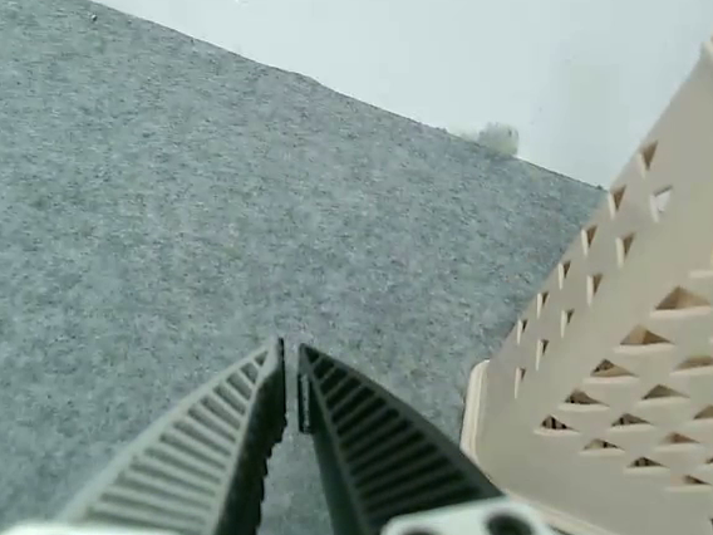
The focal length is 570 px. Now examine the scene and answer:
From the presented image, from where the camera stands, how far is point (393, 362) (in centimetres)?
26.1

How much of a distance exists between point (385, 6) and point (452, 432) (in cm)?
27.4

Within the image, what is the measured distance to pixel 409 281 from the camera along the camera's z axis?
30.1 centimetres

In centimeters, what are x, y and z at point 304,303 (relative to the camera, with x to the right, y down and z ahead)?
(-2.5, 1.7, 27.1)

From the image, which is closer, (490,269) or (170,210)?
(170,210)

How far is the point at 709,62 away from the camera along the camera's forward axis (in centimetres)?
15.1

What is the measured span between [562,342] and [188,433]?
13.3cm

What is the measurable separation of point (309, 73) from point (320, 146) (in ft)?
0.265

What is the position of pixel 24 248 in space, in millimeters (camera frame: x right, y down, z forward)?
(-147, -9, 249)

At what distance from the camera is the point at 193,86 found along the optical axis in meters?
0.373

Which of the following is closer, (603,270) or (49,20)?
(603,270)

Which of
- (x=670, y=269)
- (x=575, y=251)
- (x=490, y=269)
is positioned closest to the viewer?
(x=670, y=269)

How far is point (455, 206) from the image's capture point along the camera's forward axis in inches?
14.16

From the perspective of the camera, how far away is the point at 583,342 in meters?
0.178

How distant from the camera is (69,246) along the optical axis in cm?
25.6

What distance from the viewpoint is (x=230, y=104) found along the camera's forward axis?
14.55 inches

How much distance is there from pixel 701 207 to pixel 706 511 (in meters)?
0.120

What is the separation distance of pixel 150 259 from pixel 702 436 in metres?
0.228

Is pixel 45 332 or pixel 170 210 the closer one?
pixel 45 332

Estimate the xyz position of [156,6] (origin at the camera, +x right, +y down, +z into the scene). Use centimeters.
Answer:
(-14.3, -18.6, 40.3)

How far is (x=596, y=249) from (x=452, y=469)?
124 millimetres

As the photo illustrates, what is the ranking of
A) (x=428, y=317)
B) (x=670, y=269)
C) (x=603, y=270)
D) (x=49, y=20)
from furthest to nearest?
1. (x=49, y=20)
2. (x=428, y=317)
3. (x=603, y=270)
4. (x=670, y=269)

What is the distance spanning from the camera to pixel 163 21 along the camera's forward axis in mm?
410
